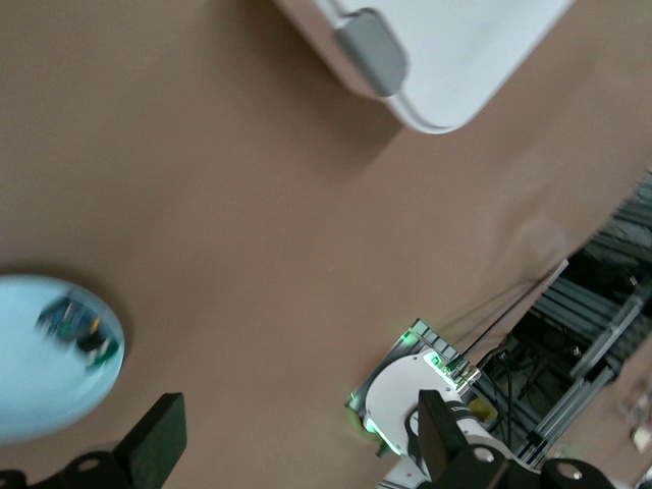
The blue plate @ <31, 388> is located 0.422 m from the end effector's fingertips.
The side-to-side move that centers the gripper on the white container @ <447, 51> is 0.110 m right.
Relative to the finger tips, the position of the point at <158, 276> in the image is higher.
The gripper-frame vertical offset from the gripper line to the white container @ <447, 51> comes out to 0.214 m up.
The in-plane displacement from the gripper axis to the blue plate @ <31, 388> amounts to 0.317 m left and 0.114 m down.
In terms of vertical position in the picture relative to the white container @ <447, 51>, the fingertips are further down.
